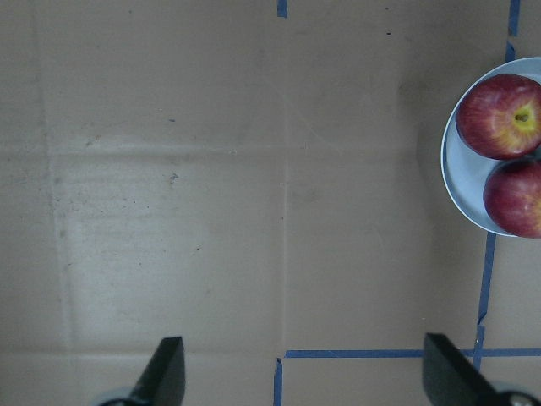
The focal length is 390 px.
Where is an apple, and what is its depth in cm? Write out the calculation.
Location: (499, 114)
Edge pixels: (498, 74), (498, 159)
Apparent span = 159 - 74 = 85 px
Actual span ≈ 7.7 cm
Distance from the camera = focal length × actual span / apparent span = 390 × 7.7 / 85 = 35.3 cm
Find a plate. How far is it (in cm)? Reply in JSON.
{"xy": [467, 169], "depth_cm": 41.2}
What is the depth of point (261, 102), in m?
0.41
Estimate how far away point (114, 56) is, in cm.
39.5
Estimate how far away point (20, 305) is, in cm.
44.3
